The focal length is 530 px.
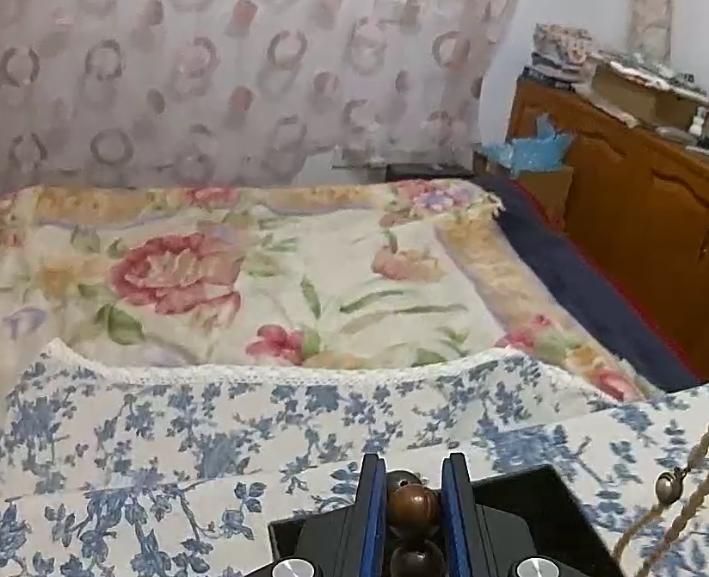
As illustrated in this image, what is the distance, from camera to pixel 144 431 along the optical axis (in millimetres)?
547

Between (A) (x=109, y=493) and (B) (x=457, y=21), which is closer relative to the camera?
(A) (x=109, y=493)

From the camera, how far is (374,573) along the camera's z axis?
0.08 meters

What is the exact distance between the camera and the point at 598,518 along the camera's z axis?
253 millimetres

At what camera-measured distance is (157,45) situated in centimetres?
160.5

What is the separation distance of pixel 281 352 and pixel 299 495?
53.2cm

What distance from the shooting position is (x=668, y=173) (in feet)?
4.47

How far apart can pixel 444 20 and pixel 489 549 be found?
2052mm

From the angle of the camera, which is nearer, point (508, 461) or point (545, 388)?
point (508, 461)

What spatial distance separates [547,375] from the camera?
687mm

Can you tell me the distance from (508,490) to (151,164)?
1.89 m

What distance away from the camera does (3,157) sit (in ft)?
5.24

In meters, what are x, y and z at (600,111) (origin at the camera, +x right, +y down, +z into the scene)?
(0.832, -0.635, 1.630)

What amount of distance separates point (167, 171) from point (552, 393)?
5.424ft

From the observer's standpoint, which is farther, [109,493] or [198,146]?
[198,146]

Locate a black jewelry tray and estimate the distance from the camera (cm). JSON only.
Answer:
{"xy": [554, 511], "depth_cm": 20.9}

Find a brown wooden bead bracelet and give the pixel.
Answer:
(408, 562)

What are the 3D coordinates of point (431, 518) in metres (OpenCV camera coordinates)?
(0.016, 0.048, 0.103)

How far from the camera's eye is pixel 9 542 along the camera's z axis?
210 millimetres

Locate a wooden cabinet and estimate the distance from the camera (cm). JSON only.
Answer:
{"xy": [675, 218], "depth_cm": 135.2}
